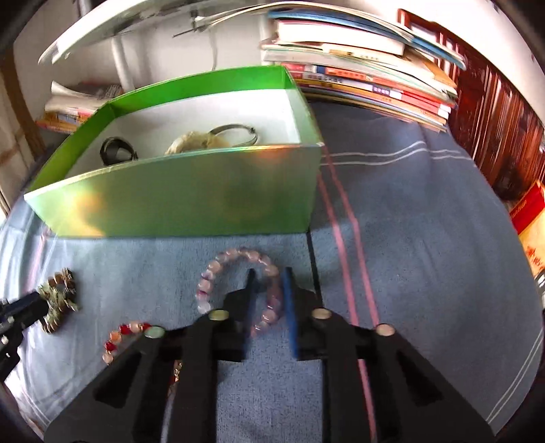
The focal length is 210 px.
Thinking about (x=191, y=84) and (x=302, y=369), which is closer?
(x=302, y=369)

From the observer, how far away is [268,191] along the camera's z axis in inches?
4.46

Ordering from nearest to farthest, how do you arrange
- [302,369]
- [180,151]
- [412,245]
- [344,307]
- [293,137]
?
1. [302,369]
2. [344,307]
3. [412,245]
4. [180,151]
5. [293,137]

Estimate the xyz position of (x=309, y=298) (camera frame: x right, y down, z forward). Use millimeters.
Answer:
(18, 35, 91)

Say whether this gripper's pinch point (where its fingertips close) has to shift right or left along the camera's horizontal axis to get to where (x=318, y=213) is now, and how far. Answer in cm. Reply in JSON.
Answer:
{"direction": "right", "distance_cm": 3.6}

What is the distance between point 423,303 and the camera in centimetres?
10.9

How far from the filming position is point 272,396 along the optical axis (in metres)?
0.085

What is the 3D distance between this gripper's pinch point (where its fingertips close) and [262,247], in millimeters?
25

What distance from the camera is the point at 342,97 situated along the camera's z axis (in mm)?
255

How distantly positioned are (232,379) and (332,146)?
0.736 ft

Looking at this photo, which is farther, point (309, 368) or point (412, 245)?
point (412, 245)

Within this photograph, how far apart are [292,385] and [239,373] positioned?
3.0 cm

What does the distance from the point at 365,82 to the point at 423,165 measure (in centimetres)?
15.7

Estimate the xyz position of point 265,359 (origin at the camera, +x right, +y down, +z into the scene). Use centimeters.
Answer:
(-0.2, 7.8, 10.0)

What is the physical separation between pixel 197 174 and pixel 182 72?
0.497 meters

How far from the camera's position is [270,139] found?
22.4 centimetres

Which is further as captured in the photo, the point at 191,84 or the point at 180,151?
the point at 191,84

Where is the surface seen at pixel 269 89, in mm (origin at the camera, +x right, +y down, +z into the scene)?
(0, -173, 236)

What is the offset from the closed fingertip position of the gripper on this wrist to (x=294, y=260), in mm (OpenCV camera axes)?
(15, -11, 8)

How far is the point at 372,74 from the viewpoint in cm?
20.6

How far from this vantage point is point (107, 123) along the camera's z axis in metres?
0.222

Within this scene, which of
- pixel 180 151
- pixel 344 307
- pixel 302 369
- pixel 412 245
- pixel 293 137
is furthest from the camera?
pixel 293 137

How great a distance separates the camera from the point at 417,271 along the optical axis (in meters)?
0.124

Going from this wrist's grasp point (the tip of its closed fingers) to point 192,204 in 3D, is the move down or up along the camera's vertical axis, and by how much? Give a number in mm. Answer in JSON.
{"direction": "up", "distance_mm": 46}

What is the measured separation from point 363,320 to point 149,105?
0.347m

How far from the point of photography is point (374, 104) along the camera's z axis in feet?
0.832

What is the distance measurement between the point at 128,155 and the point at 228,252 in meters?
0.206
